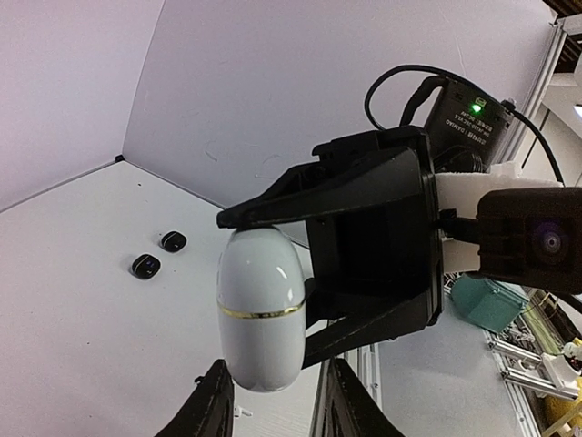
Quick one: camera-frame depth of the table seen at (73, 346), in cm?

33.8 cm.

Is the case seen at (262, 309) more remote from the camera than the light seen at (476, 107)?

No.

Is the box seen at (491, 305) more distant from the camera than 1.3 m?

No.

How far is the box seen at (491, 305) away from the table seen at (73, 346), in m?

1.008 m.

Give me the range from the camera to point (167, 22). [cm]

71.0 cm.

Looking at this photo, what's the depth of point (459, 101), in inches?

6.6 in.

